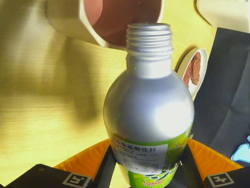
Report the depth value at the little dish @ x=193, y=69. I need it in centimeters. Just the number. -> 43.6
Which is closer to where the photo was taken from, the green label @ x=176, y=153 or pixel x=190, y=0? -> green label @ x=176, y=153
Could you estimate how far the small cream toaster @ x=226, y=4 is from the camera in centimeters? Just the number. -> 28.1
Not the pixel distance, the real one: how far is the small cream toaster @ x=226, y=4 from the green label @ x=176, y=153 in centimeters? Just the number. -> 44.2
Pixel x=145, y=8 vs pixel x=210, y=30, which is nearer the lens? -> pixel x=145, y=8
